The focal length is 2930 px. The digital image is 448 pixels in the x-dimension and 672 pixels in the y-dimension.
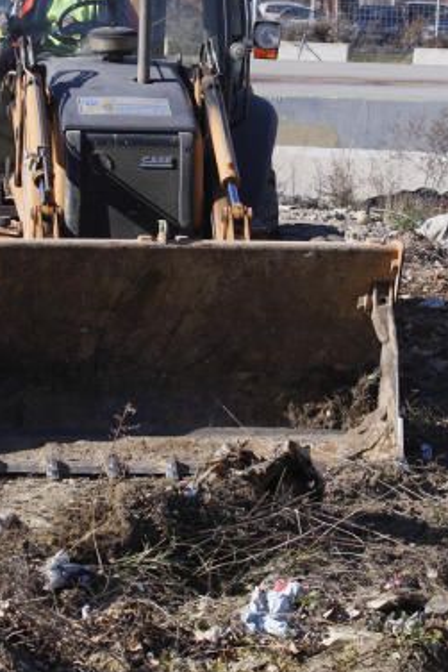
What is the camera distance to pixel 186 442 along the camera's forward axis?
13071 mm

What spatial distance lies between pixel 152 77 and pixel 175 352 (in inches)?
61.4

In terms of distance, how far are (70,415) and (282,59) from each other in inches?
2096

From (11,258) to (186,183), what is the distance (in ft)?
3.90

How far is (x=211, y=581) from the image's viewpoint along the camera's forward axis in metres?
10.9

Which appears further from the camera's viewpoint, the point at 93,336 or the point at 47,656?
the point at 93,336

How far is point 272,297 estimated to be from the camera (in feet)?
44.0

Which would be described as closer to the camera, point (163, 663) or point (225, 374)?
point (163, 663)

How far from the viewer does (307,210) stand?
2581cm

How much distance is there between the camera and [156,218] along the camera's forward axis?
13875 mm

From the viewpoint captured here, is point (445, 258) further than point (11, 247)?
Yes

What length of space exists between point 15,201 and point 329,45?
54.5 meters

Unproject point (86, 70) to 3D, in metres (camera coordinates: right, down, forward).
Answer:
(-0.67, -1.29, 14.23)

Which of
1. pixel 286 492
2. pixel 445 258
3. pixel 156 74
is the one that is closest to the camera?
pixel 286 492

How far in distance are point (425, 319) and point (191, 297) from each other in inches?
187

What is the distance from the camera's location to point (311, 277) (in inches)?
526

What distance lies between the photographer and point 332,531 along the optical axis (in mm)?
11503

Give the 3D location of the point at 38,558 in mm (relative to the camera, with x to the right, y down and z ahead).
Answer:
(-684, 820, 10843)

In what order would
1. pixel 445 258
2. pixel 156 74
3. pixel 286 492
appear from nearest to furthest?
pixel 286 492 < pixel 156 74 < pixel 445 258

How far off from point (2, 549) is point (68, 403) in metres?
2.63

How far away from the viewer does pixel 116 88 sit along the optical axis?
14.0m

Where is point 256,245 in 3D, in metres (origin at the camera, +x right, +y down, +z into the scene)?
(0.14, -0.41, 13.18)

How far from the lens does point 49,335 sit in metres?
13.3
